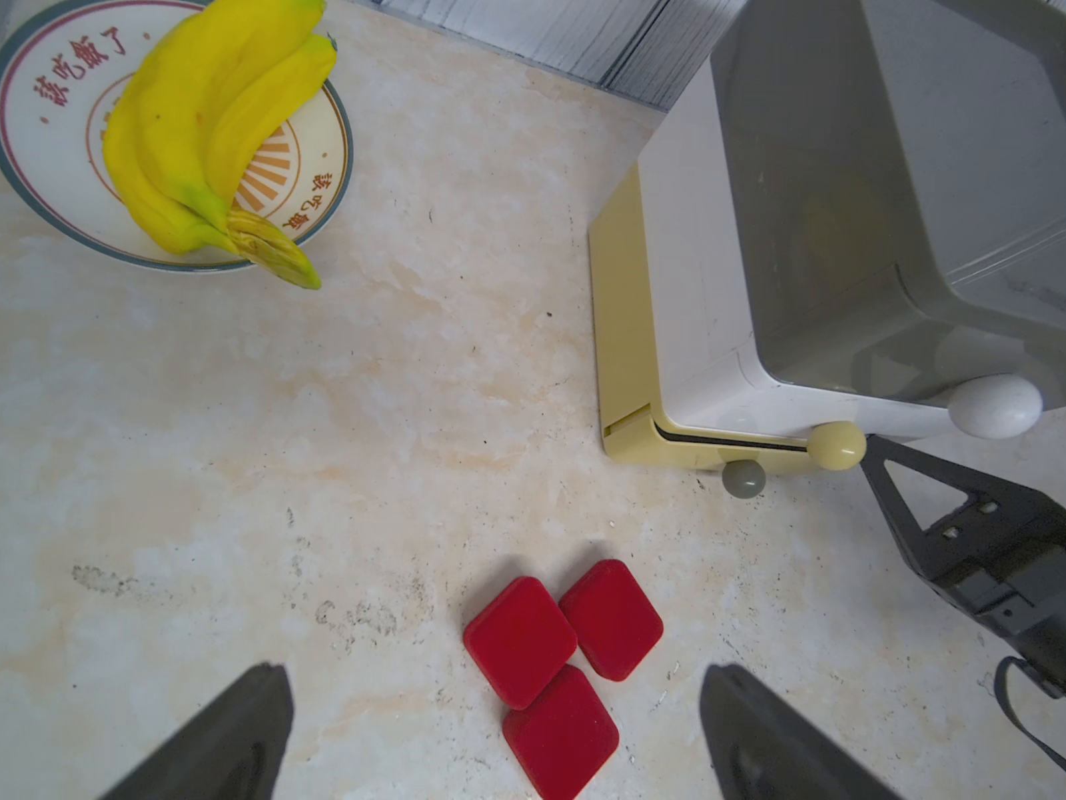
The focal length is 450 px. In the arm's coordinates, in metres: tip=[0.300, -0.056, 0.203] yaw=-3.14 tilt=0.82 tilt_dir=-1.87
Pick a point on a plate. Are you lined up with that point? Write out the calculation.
Plate: pixel (64, 65)
Going straight down, the gripper lands at: (385, 611)
Error right in the image ~ -0.218 m
Error up in the image ~ 0.303 m
Image right, in the arm's axes = (cos(yaw), sin(yaw)) = (cos(-3.14), sin(-3.14)) = (-1.000, -0.002)
Image up, in the arm's axes = (-sin(yaw), cos(yaw)) = (0.002, -1.000)
Move = error right * image right + error up * image up = -0.218 * (-1.000, -0.002) + 0.303 * (0.002, -1.000) = (0.219, -0.303) m
Target = tip + move = (0.300, -0.056) + (0.219, -0.303) = (0.519, -0.359) m
Length of the move = sqrt(0.219**2 + (-0.303)**2) = 0.374 m
Lined up (within 0.02 m)? 0.374 >= 0.02, so no
